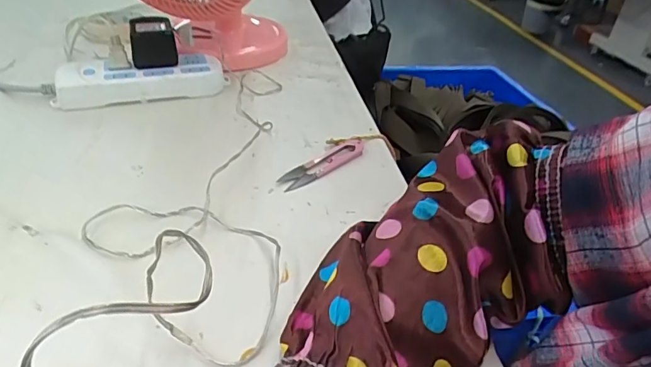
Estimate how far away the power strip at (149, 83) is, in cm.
57.1
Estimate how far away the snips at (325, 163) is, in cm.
45.9
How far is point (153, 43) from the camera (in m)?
0.555
